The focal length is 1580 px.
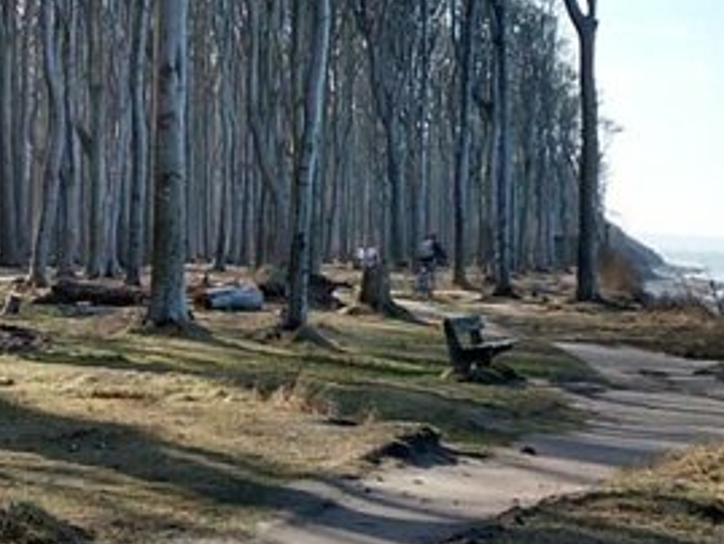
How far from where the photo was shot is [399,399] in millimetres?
15233

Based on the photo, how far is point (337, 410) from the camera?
1408cm

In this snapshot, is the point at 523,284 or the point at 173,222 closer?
the point at 173,222

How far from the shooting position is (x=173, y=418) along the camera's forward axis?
12.8 m

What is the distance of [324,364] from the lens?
18.7 m

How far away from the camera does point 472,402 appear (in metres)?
15.6

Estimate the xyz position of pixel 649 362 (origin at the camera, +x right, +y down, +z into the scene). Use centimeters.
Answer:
(421, 132, 2304)

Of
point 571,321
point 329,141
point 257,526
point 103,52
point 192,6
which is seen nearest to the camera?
point 257,526

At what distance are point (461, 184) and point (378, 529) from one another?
34313 mm

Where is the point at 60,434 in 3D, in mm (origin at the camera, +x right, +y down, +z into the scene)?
(-2237, 1209, 11721)

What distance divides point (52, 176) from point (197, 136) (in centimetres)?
2209

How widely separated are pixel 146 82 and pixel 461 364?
91.9 ft

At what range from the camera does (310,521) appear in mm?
9143

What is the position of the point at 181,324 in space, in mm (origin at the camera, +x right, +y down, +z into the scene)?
(-2381, 694, 20859)

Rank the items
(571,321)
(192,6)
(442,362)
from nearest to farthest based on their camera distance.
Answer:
(442,362), (571,321), (192,6)

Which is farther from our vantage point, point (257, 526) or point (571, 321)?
point (571, 321)

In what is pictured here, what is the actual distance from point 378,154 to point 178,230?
4710 cm

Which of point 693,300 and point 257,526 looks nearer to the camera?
point 257,526

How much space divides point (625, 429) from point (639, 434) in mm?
433

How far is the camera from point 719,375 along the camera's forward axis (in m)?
20.9

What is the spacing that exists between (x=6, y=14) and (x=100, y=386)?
2217cm

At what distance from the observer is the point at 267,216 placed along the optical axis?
4228 centimetres

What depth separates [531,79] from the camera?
62341 millimetres
